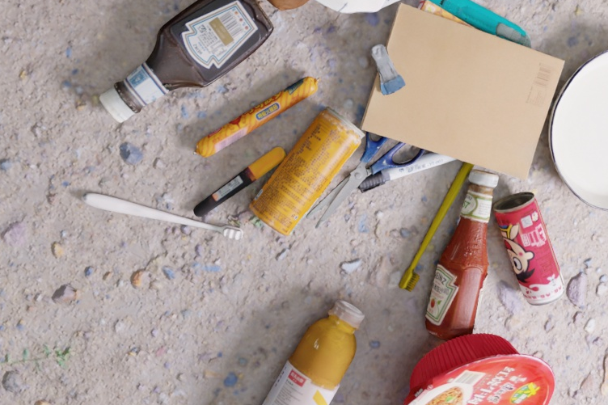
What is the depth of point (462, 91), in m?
0.850
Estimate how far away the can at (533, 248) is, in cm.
91.0
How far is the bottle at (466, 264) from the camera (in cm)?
89.0
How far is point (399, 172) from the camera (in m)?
0.872
